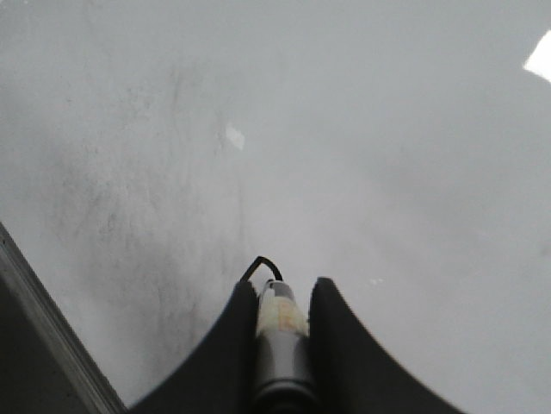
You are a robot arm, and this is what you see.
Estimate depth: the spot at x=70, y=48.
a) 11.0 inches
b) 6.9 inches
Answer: a
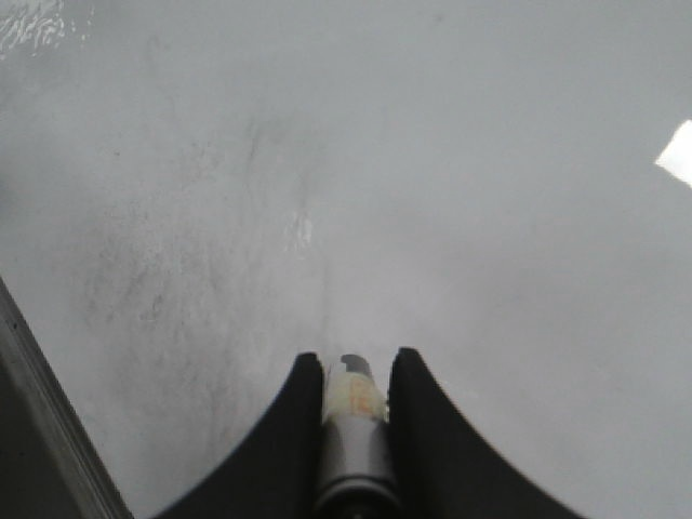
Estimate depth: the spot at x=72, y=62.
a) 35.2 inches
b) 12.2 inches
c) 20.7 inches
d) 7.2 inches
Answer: b
